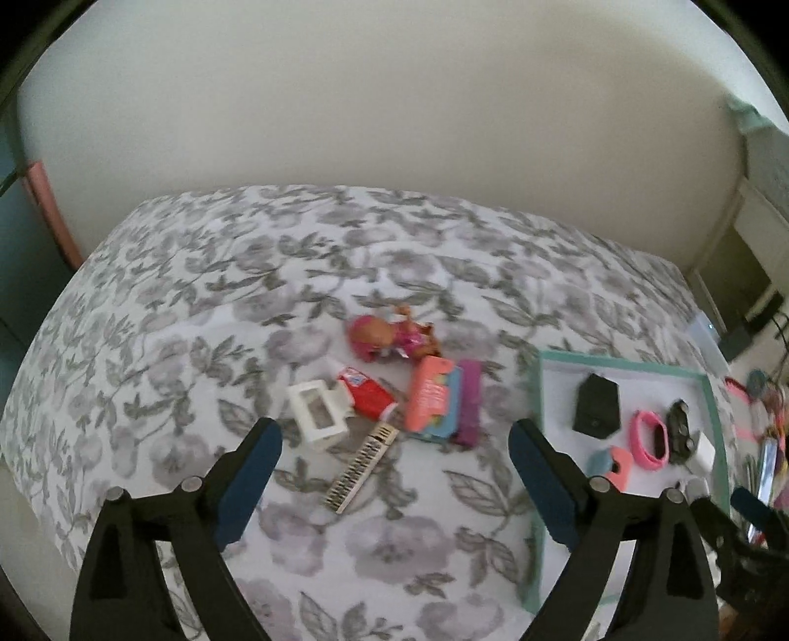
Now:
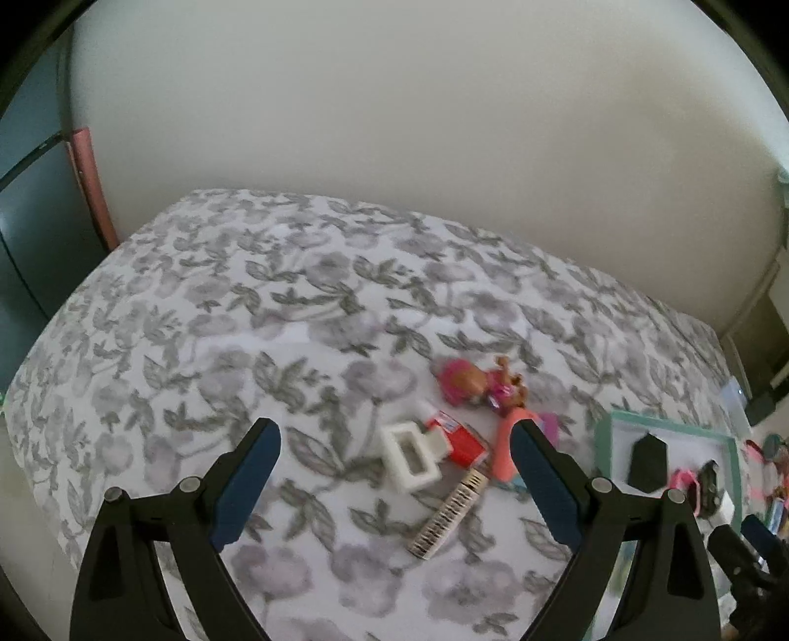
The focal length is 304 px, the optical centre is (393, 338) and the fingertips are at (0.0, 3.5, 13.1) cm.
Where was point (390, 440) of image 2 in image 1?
[296, 399]
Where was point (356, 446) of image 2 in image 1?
[276, 410]
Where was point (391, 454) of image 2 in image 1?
[297, 412]
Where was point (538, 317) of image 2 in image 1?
[458, 266]
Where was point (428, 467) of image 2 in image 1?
[335, 422]
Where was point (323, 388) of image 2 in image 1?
[247, 360]
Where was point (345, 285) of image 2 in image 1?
[269, 264]
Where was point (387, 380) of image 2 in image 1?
[304, 345]
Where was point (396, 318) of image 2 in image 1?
[311, 286]
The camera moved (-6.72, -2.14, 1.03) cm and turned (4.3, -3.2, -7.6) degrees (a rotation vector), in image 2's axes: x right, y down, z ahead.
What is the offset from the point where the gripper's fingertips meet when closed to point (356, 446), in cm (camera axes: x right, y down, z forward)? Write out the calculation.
Same point in image 1: (276, 410)
Lens distortion: too large to triangulate
Depth by eye ≈ 23.8 cm
Right of the camera ≈ -3.1 cm
Down from the camera ≈ 8.9 cm
Offset = (right, down, depth) − fingertips = (-3.1, 8.9, 23.8) − (0.0, 3.5, 13.1) = (-3.1, 5.4, 10.7) cm
If I closed now, would that point be between the fingertips? no
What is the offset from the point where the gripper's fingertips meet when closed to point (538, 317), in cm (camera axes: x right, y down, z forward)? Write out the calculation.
Same point in image 1: (458, 266)
Lens distortion: too large to triangulate
Depth by eye ≈ 32.5 cm
Right of the camera ≈ 16.9 cm
Down from the camera ≈ -2.5 cm
Offset = (right, down, depth) − fingertips = (16.9, -2.5, 32.5) − (0.0, 3.5, 13.1) = (16.9, -6.0, 19.4) cm
If I closed now, would that point be between the fingertips? no
